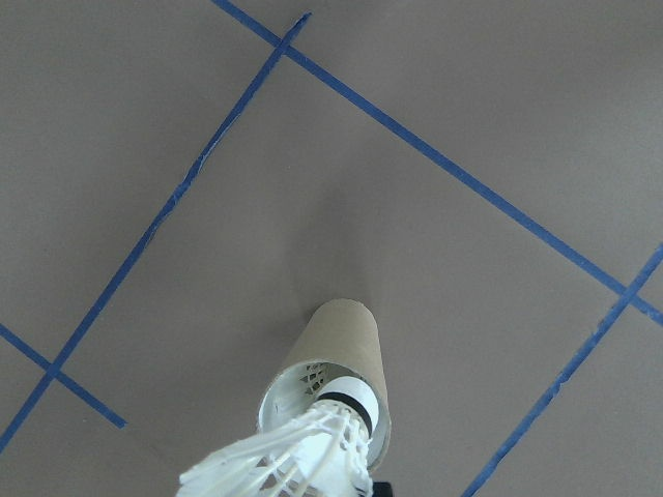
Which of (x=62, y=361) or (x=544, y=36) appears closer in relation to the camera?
(x=544, y=36)

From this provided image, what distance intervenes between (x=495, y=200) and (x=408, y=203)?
0.080m

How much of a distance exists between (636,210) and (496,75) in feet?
0.582

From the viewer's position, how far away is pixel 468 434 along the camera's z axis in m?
0.459

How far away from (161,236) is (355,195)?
194 mm

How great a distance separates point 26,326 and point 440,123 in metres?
0.454

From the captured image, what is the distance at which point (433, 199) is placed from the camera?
456 millimetres

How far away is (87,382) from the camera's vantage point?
0.486 meters

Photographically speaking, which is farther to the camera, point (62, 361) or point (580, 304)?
point (62, 361)

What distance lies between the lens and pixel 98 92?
18.84 inches

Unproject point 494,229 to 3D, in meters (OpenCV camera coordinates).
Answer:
(0.152, -0.026, 0.452)

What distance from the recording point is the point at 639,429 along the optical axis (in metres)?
0.445

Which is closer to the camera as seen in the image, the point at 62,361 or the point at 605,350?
the point at 605,350

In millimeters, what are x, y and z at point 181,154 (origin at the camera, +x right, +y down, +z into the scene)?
(-145, -100, 473)

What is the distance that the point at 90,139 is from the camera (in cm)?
48.0

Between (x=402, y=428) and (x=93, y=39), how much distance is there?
0.482 metres

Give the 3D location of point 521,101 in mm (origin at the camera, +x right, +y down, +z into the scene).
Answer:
(175, -143, 447)

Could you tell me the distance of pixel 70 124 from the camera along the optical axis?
48.2cm

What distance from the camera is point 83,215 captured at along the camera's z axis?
1.583 feet

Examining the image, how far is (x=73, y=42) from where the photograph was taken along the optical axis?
48.0 centimetres

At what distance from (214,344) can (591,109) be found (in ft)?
1.358
